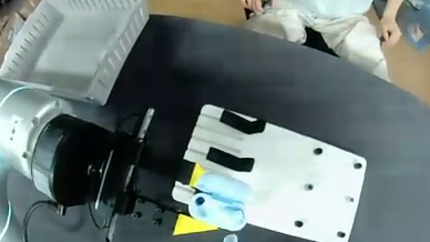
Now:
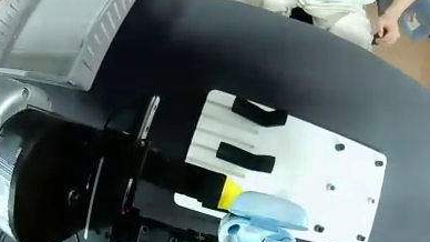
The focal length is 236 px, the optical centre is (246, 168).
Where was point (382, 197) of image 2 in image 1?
[363, 196]
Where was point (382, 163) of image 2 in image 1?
[362, 166]
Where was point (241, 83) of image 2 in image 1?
[232, 98]
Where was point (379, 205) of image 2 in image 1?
[359, 205]
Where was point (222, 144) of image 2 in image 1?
[211, 149]
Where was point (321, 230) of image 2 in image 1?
[301, 225]
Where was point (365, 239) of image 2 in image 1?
[345, 235]
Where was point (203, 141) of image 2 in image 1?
[197, 147]
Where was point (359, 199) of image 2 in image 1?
[338, 198]
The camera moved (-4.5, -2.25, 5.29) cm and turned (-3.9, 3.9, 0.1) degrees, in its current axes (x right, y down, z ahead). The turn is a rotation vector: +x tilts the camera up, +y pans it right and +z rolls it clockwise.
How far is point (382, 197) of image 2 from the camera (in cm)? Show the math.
Match in image 1: (363, 196)
Lens distortion: too large to triangulate
Depth by eye: about 34.4 cm
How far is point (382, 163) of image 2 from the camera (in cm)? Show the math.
Match in image 1: (362, 166)
Lens distortion: too large to triangulate
Depth by eye: about 33.4 cm
